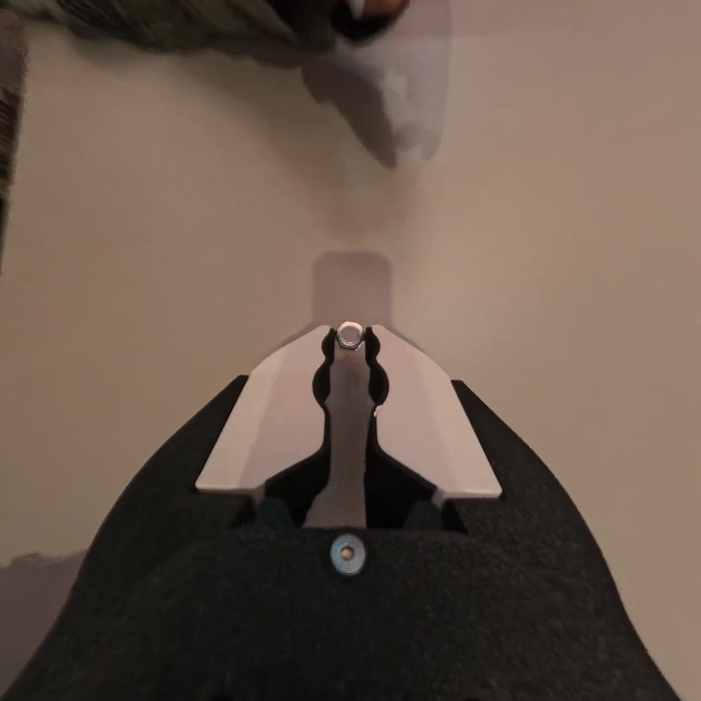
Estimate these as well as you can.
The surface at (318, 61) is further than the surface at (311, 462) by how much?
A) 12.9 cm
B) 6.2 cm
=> A
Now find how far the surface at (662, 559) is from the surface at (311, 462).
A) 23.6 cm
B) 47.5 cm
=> A
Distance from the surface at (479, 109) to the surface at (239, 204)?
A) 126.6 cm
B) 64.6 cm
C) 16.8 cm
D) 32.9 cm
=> C
